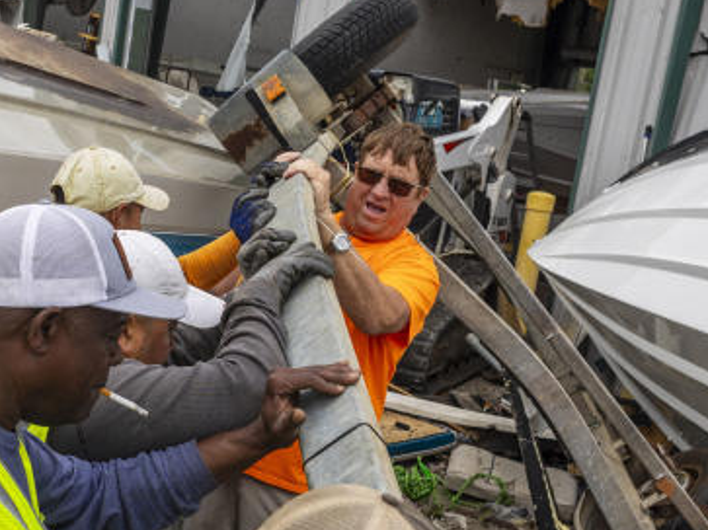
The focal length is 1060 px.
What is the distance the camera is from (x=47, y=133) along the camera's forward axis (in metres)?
3.37

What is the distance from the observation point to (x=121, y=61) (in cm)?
1064

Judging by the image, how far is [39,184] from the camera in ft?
10.5

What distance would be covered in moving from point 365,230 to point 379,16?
770 mm

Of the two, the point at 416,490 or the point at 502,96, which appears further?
the point at 502,96

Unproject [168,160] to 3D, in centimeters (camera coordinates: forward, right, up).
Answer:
(381, -67, 38)

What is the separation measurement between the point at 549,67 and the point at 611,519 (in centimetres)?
1204

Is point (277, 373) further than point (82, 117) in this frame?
No

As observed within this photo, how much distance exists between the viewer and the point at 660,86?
6431 mm

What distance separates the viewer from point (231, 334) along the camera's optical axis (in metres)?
2.10

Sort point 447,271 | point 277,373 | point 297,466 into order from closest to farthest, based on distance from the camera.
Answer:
point 277,373 < point 297,466 < point 447,271

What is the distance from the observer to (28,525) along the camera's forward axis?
1.37 metres

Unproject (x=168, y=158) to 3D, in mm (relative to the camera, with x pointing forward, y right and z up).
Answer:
(3827, -675, 385)

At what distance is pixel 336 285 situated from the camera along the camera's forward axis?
271cm

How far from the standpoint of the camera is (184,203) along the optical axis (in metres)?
3.77

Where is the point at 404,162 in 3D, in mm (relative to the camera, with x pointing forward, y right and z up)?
(3111, 131, 284)

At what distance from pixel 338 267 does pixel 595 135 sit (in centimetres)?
446

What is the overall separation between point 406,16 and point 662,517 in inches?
112

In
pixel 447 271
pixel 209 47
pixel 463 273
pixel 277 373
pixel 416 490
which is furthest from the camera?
pixel 209 47

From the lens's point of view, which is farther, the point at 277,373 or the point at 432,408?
the point at 432,408

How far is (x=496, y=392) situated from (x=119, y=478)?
5.74 metres

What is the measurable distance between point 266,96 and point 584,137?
373 centimetres

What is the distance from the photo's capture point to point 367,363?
294cm
